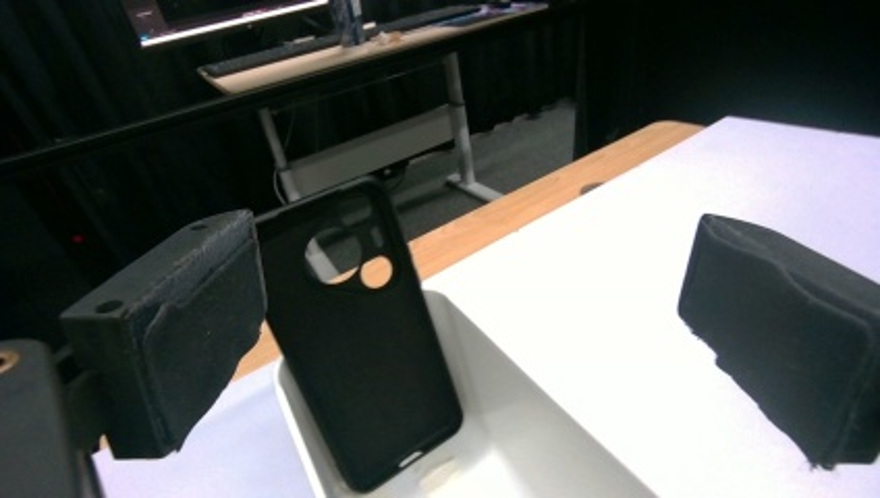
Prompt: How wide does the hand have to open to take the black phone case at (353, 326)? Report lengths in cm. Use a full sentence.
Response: The width of the black phone case at (353, 326) is 7.5 centimetres.

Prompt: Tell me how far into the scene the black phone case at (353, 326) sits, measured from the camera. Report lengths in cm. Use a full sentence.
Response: The image puts the black phone case at (353, 326) at a depth of 23.4 centimetres.

